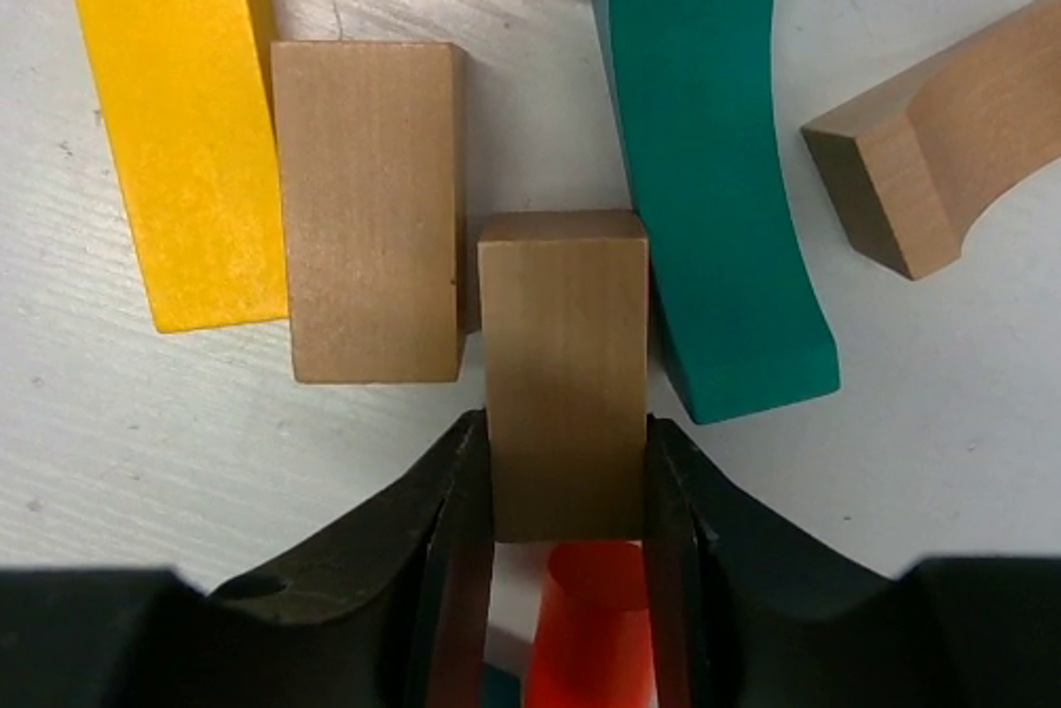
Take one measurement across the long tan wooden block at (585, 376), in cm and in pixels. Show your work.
Physical size ≈ 2.4 cm
Endpoints: (487, 376), (645, 376)
Size in pixels = 645 - 487 = 158 px
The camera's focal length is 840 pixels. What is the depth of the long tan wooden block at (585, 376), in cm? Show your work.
Depth = focal length · physical size / size in pixels = 840 · 2.4 / 158 = 12.8 cm
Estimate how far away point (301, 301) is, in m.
0.12
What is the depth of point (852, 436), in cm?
15.9
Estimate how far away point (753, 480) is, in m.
0.16
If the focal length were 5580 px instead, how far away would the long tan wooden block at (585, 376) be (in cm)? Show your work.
Depth = focal length · physical size / size in pixels = 5580 · 2.4 / 158 = 84.8 cm
